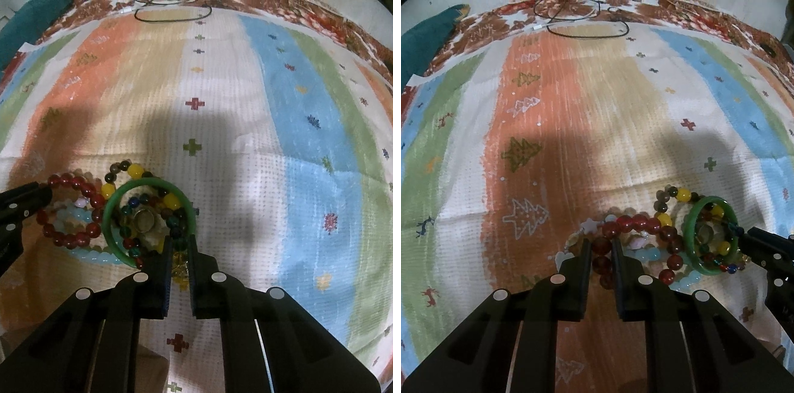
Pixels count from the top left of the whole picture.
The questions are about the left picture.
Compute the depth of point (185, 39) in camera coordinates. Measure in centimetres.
About 21.2 cm.

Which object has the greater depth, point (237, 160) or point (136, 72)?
Point (136, 72).

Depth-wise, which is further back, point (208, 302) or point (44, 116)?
Point (44, 116).

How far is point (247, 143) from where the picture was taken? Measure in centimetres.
About 15.9 cm.

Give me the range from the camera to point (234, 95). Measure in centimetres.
About 17.8 cm.

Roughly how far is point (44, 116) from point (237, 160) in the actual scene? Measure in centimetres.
About 25.2 cm.

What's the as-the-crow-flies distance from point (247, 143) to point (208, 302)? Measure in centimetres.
About 13.4 cm.

